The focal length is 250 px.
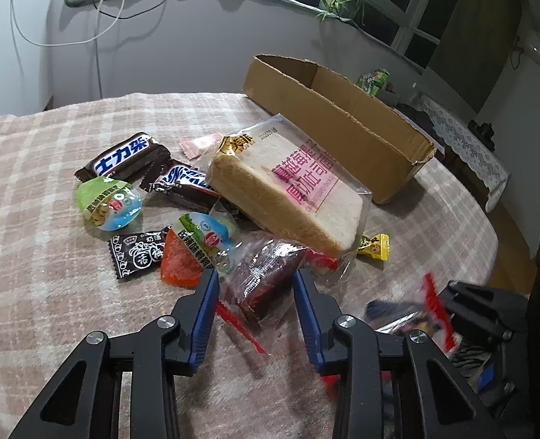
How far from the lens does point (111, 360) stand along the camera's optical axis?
0.196 ft

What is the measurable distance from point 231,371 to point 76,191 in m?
0.163

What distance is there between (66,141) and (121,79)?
1.613 feet

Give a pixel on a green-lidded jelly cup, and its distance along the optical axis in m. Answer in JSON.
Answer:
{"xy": [108, 203], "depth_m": 0.127}

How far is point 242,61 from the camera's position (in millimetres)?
621

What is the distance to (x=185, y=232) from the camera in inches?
5.07

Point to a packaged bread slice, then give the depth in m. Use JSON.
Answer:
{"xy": [289, 195], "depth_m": 0.145}

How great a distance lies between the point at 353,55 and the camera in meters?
0.751

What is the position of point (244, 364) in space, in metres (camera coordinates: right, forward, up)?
(-0.012, 0.112, -0.076)

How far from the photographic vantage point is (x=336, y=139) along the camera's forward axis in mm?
238

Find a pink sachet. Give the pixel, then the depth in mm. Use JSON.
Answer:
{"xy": [199, 145], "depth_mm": 207}

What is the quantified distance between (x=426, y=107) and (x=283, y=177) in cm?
137.6

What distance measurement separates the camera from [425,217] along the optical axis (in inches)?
10.30

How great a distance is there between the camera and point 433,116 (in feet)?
3.369

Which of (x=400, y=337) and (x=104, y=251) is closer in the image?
(x=400, y=337)

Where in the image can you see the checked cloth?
(22, 195)

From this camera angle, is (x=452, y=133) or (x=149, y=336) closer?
(x=149, y=336)

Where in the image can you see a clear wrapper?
(267, 280)

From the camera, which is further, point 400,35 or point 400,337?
point 400,35

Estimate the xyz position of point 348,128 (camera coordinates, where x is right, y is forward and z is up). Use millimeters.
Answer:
(78, 220, 88)

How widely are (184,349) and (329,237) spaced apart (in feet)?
0.330

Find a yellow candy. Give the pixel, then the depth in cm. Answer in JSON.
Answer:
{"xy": [375, 246], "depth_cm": 17.9}

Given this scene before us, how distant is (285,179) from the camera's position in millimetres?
151
